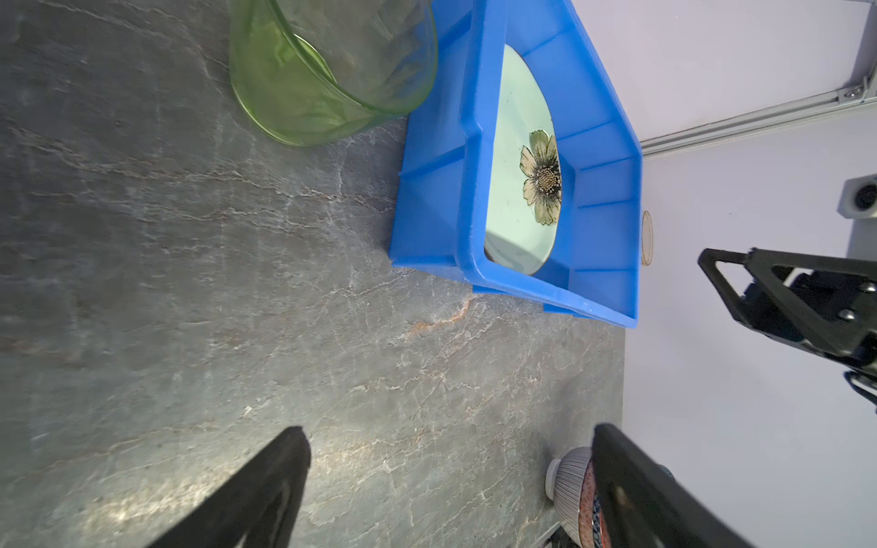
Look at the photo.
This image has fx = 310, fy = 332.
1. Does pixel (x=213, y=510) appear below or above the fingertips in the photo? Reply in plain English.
In the photo, pixel (x=213, y=510) is below the fingertips.
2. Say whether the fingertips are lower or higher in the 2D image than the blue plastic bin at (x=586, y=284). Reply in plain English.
The fingertips are lower in the 2D image.
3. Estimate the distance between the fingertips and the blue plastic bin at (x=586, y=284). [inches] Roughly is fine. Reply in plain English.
17 inches.
